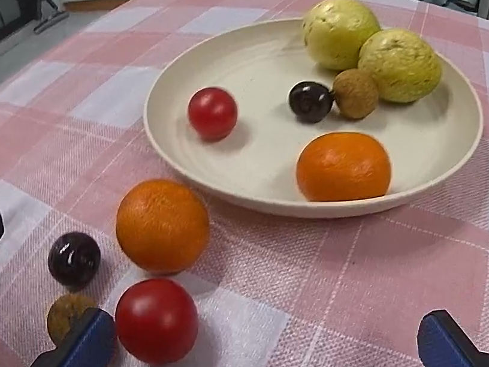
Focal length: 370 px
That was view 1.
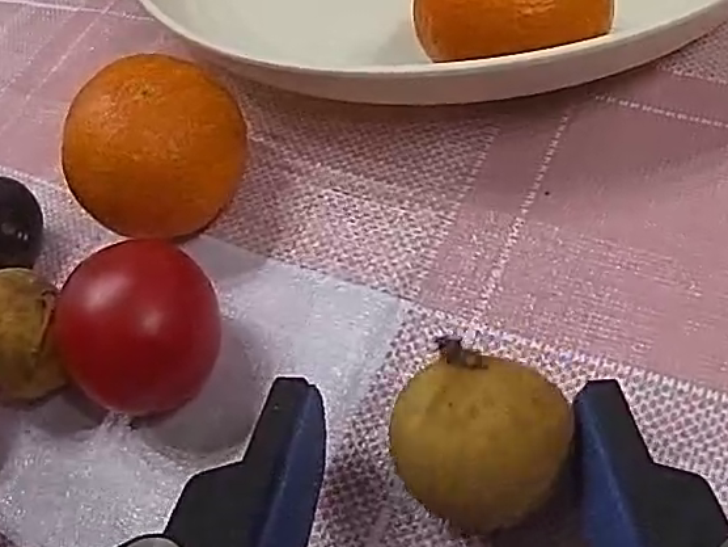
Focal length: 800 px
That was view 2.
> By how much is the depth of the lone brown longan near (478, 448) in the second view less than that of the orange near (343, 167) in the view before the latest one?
3.7 centimetres
